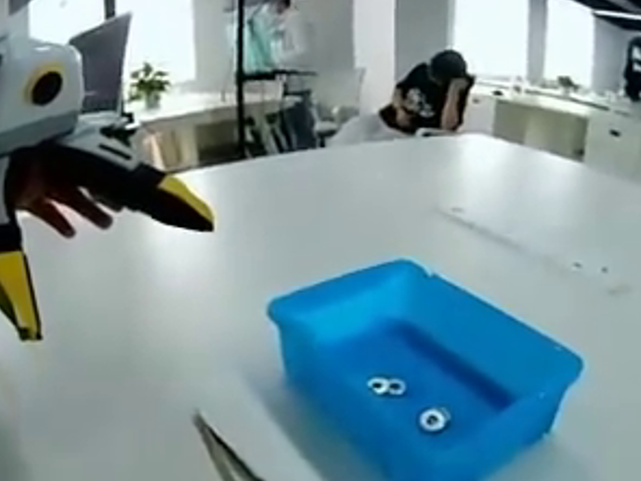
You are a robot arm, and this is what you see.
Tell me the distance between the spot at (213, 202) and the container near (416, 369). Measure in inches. About 19.3 inches, straight-line.
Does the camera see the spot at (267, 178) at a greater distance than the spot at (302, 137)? No.
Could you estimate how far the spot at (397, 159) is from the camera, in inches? About 37.0 inches from the camera.
